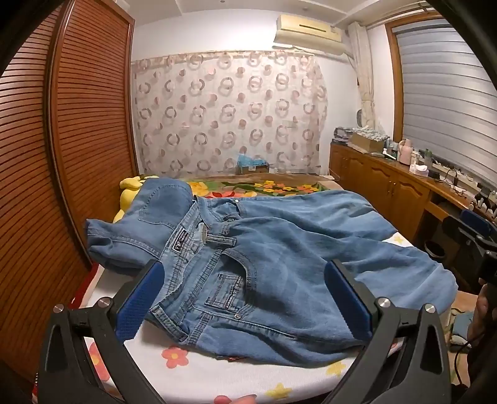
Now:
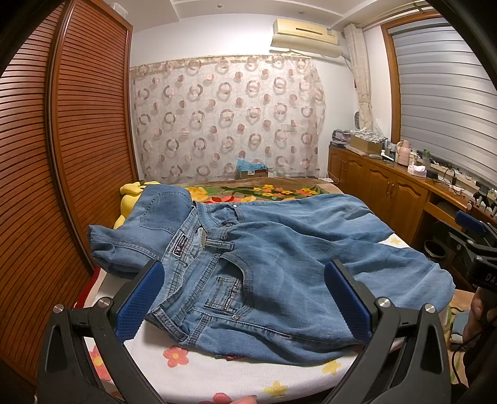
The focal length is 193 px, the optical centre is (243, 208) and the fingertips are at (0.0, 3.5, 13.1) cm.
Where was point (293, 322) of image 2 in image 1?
[297, 322]
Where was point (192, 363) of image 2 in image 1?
[192, 363]
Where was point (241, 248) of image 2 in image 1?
[244, 244]
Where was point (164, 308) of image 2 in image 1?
[163, 307]
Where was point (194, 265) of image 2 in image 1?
[195, 261]
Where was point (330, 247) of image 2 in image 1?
[334, 245]
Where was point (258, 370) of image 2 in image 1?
[260, 372]
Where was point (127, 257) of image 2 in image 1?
[125, 252]
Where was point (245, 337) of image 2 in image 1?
[247, 338]
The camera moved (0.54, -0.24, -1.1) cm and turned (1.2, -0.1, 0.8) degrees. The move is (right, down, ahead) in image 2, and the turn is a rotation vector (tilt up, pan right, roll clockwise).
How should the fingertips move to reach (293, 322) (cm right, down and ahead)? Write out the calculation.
In image 1: (297, 322)
Lens distortion: too large to triangulate
Estimated depth ≈ 19.8 cm
Right of the camera ≈ 6.0 cm
Down from the camera ≈ 13.7 cm
Offset = (right, down, depth) - fingertips = (6.0, 13.7, 19.8) - (0.0, 3.5, 13.1) = (6.0, 10.2, 6.7) cm
Between the fingers? no
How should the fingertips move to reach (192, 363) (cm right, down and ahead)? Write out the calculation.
In image 1: (192, 363)
Lens distortion: too large to triangulate
Estimated depth ≈ 17.1 cm
Right of the camera ≈ -6.2 cm
Down from the camera ≈ 18.7 cm
Offset = (right, down, depth) - fingertips = (-6.2, 18.7, 17.1) - (0.0, 3.5, 13.1) = (-6.2, 15.2, 4.0) cm
Between the fingers? no
